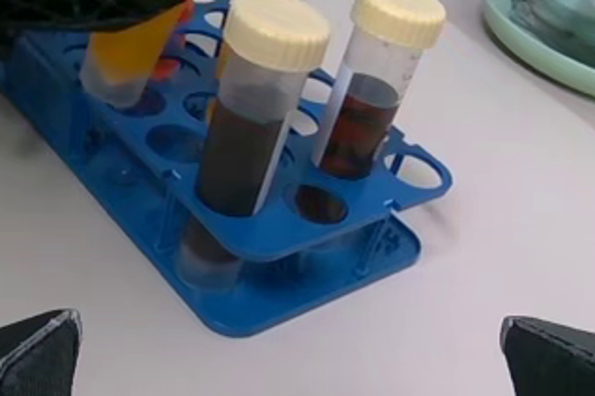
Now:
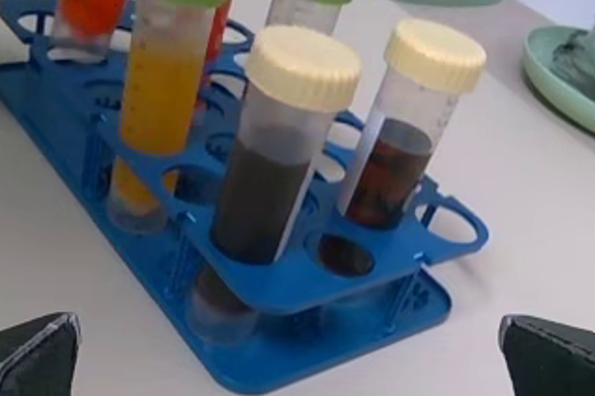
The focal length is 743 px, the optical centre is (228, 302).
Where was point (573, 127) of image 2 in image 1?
[531, 74]
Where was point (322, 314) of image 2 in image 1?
[301, 259]
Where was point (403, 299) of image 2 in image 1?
[375, 243]
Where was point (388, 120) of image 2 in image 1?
[356, 75]
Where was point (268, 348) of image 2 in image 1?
[253, 293]
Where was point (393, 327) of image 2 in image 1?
[367, 271]
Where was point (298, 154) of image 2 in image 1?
[274, 111]
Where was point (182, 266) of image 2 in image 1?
[169, 221]
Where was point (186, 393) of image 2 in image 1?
[179, 338]
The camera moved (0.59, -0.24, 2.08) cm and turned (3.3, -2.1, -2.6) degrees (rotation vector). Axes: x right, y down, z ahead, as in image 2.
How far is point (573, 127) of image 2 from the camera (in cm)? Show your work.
Same point in image 1: (531, 74)
Lens distortion: small
With the camera's turn undone = (531, 74) rotated by (-3.3, 2.1, 2.6) degrees = (567, 131)
Parallax in x = 567 - 573 = -6 px, too small to triangulate
Depth ≈ 54.7 cm
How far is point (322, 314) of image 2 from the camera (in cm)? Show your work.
Same point in image 1: (301, 259)
Lens distortion: small
With the camera's turn undone = (301, 259) rotated by (-3.3, 2.1, 2.6) degrees = (329, 306)
Parallax in y = 306 - 314 = -8 px, too small to triangulate
Depth ≈ 31.2 cm
